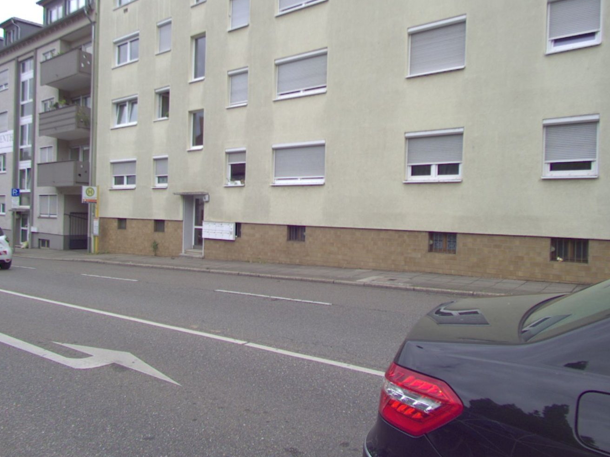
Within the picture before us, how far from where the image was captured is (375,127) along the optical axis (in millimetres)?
13791

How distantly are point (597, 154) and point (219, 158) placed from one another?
1205cm

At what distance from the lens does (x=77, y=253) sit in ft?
79.7

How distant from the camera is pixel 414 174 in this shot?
13.6 m

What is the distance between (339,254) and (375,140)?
11.7ft

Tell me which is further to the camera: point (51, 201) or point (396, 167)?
point (51, 201)

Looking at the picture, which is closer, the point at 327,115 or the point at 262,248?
the point at 327,115

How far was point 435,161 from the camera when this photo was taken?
12948 mm

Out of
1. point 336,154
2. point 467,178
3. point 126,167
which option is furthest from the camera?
point 126,167

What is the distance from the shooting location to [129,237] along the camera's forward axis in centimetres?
2119

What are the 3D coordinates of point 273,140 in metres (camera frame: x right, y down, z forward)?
(-1.10, -2.97, 16.06)

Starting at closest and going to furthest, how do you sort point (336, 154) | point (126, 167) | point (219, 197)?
1. point (336, 154)
2. point (219, 197)
3. point (126, 167)

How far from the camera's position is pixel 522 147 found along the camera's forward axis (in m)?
11.6

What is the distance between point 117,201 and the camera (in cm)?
2169

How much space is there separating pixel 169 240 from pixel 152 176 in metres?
3.02

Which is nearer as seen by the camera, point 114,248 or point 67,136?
point 114,248

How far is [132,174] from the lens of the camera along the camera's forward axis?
21.2m

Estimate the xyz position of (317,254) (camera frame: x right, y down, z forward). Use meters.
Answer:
(0.39, 0.81, 15.11)

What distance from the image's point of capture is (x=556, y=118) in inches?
438

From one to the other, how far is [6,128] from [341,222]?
26.8m

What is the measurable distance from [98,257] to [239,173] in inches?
320

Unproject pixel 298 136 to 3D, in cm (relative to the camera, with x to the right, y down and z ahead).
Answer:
(-24, -301, 1546)

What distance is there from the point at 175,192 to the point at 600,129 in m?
14.7
